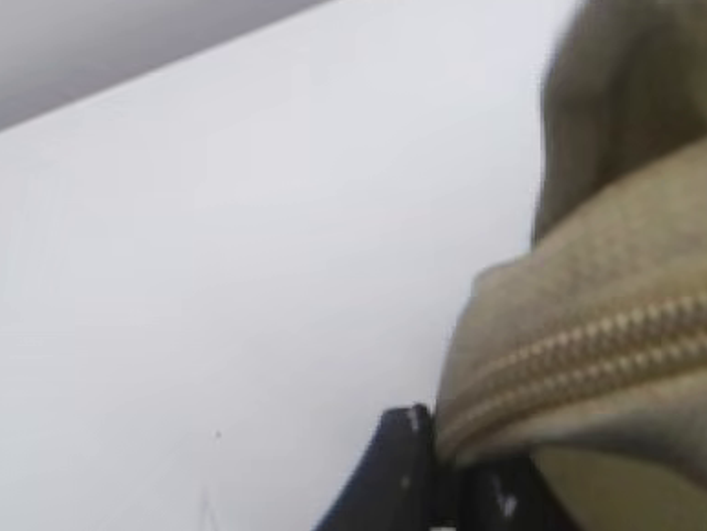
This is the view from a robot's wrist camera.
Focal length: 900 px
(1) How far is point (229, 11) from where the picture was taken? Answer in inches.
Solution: Depth: 19.5 inches.
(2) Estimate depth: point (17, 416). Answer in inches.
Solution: About 12.0 inches from the camera.
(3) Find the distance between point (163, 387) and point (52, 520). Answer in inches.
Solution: They're about 2.1 inches apart.
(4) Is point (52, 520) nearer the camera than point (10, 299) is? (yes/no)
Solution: Yes
